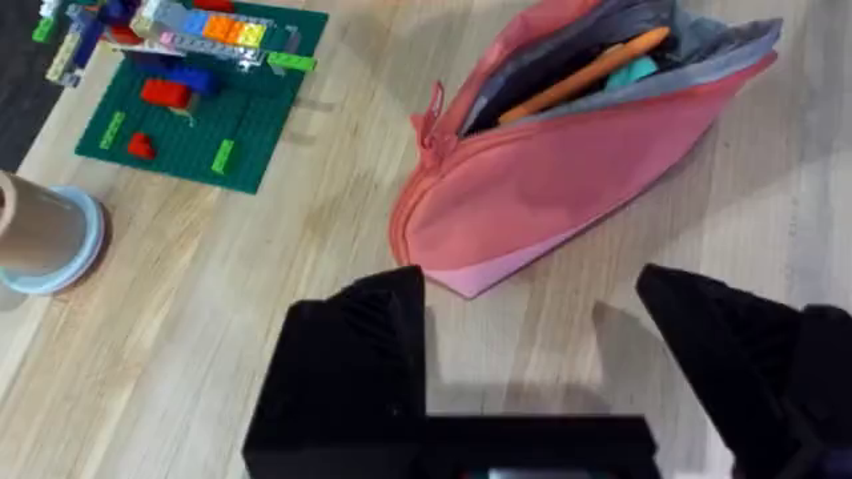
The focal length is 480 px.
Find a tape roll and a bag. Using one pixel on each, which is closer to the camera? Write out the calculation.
Tape roll: at (40, 240), depth ≈ 30.8 cm
Bag: at (559, 174), depth ≈ 24.4 cm
Comparison: 24.4 < 30.8
Answer: bag
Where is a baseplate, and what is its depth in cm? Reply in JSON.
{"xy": [201, 112], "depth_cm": 36.9}
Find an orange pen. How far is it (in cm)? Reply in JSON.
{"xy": [586, 75], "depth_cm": 28.5}
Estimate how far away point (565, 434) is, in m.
0.101
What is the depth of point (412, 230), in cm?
24.9
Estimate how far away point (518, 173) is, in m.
0.238
